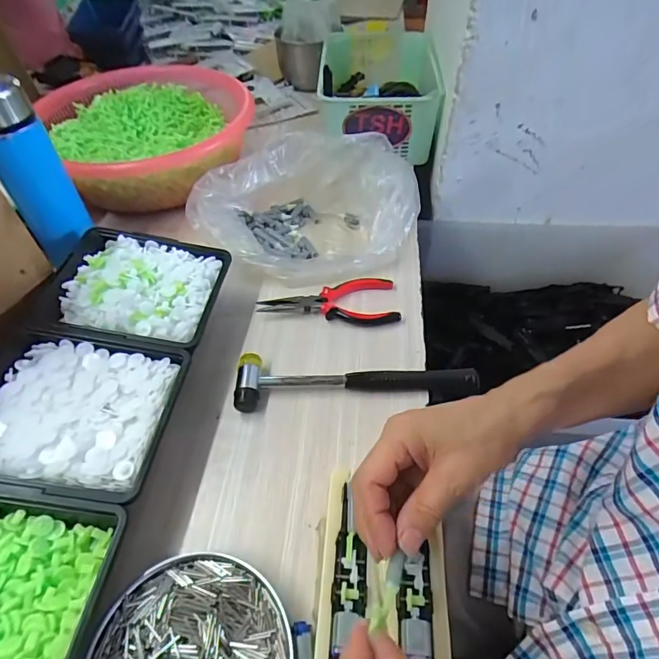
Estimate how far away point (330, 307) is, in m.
0.512
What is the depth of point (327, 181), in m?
0.524
